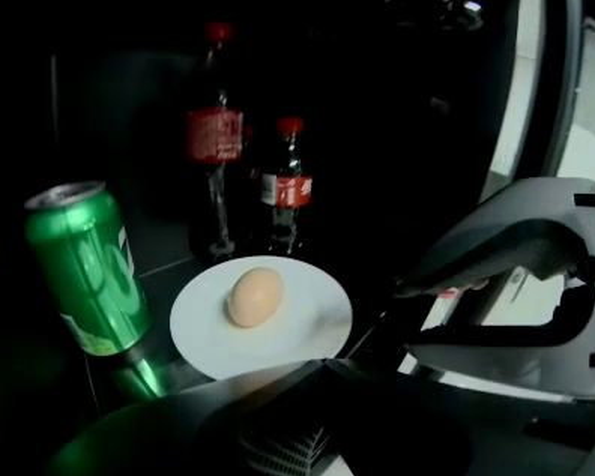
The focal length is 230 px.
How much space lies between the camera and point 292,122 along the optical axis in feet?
0.729

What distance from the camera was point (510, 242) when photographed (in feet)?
0.234

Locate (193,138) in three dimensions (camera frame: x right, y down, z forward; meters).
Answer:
(-0.091, -0.085, 0.182)

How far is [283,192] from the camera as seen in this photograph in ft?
0.784

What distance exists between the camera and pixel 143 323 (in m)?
0.162

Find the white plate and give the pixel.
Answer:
(295, 337)

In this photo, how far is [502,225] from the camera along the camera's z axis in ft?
0.246

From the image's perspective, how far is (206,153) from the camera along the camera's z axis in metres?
0.187

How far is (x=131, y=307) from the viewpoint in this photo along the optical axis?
150mm

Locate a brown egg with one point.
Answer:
(253, 295)

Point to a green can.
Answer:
(86,269)

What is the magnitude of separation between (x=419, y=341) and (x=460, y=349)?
0.77 inches

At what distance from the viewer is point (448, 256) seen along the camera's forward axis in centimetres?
9.2

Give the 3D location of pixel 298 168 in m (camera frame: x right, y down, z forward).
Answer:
(0.000, -0.074, 0.237)
